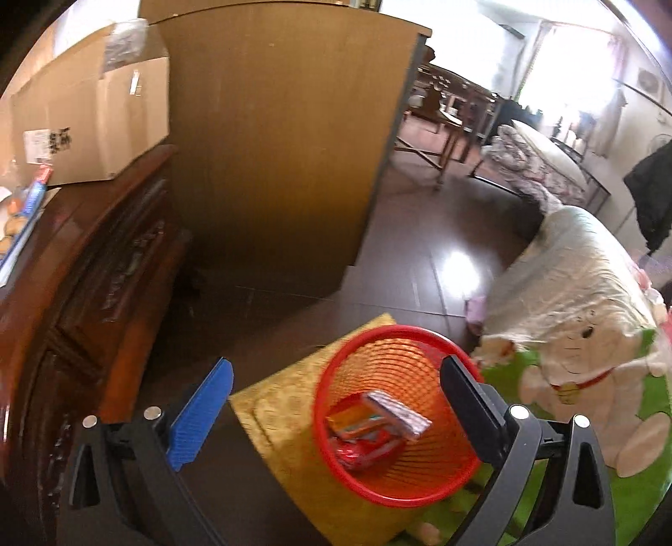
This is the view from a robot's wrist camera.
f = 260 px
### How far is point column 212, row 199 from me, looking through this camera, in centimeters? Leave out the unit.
51.7

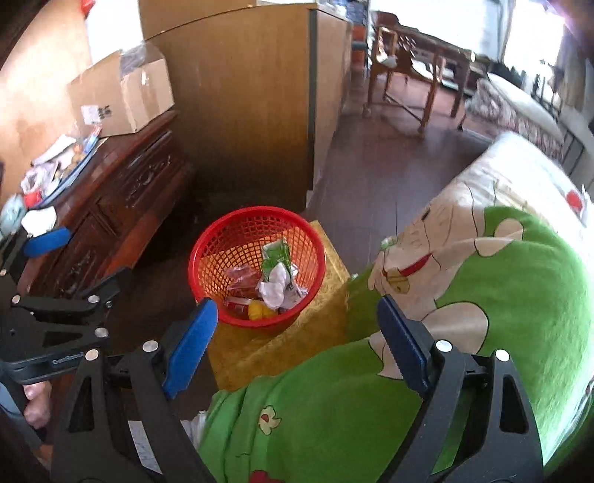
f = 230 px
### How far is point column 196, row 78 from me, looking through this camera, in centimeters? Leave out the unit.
50.1

